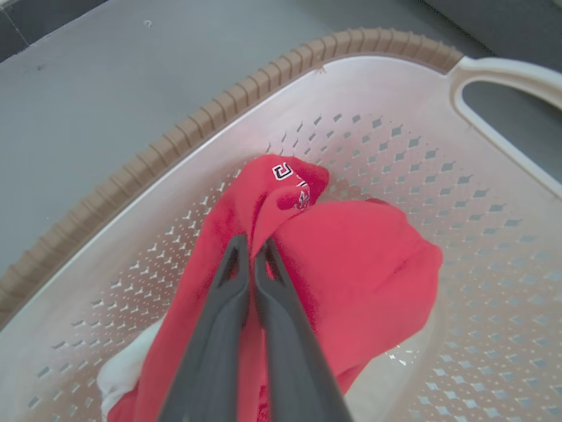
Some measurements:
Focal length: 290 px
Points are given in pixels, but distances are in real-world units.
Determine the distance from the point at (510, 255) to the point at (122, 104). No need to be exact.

Just about 35 cm.

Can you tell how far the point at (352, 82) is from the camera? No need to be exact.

Maybe 15 cm.

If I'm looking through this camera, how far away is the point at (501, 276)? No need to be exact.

Looks like 19 cm.

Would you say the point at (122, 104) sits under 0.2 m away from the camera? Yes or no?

no

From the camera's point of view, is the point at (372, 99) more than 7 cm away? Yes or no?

yes

